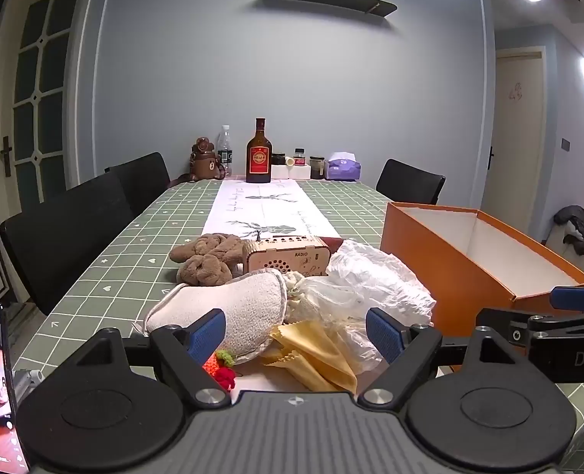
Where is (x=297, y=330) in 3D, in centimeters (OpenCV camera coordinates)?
(0.5, 8.5, 25.2)

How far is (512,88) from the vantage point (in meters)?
1.888

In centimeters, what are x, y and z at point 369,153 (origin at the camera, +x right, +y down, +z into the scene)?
(36.9, -39.9, 129.7)

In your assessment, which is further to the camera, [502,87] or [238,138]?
[502,87]

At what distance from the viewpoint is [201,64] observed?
40.44 inches

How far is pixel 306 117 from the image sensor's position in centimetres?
119.0

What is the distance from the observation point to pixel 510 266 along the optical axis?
38.8cm

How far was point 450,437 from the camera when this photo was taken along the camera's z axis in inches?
1.60

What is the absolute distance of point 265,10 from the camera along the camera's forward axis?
973 millimetres

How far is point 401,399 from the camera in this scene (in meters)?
0.060

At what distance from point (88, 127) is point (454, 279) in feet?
4.813

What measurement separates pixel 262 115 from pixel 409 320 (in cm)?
112.1

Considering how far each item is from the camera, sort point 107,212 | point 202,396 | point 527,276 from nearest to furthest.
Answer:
1. point 202,396
2. point 527,276
3. point 107,212

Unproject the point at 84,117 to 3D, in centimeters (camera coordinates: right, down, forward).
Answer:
(-97.0, -57.1, 99.6)

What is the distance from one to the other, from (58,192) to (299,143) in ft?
4.374

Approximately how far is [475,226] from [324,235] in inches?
12.70

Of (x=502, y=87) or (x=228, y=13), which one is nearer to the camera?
(x=228, y=13)

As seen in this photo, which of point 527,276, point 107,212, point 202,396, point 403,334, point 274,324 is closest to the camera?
point 202,396

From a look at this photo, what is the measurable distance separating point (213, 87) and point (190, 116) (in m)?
0.156

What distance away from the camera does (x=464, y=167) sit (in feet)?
4.604

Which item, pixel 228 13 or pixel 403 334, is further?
pixel 228 13

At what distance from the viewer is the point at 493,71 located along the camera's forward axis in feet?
3.893

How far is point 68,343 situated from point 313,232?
20.18 inches
